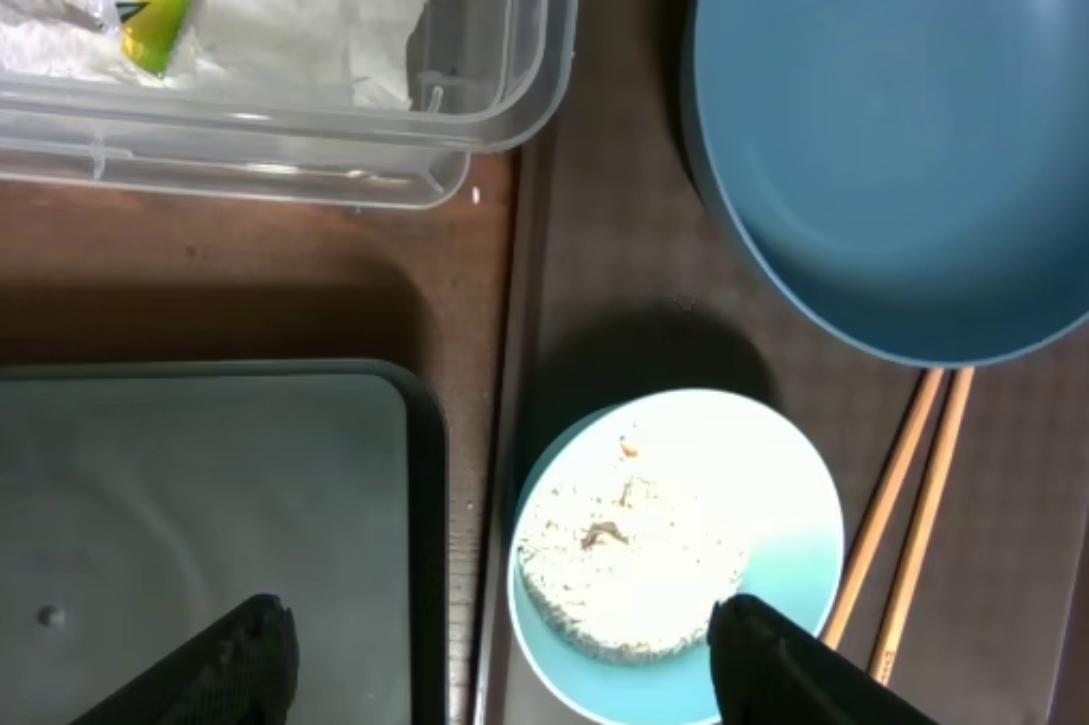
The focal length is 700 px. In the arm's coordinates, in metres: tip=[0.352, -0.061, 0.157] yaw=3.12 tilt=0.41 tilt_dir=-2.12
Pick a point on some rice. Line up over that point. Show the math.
Rice: at (630, 552)
Spot straight below the gripper: (401, 432)
Error right in the picture ~ 0.084 m
Error up in the picture ~ -0.047 m
Picture right, in the arm's axes = (cos(yaw), sin(yaw)) = (cos(3.12), sin(3.12)) = (-1.000, 0.022)
Picture up, in the arm's axes = (-sin(yaw), cos(yaw)) = (-0.022, -1.000)
Move = error right * picture right + error up * picture up = 0.084 * (-1.000, 0.022) + (-0.047) * (-0.022, -1.000) = (-0.083, 0.049) m
Goal = tip + move = (0.352, -0.061) + (-0.083, 0.049) = (0.269, -0.012) m
Length of the move = sqrt((-0.083)**2 + 0.049**2) = 0.096 m
Lined up to begin with (within 0.02 m)? 0.096 >= 0.02, so no
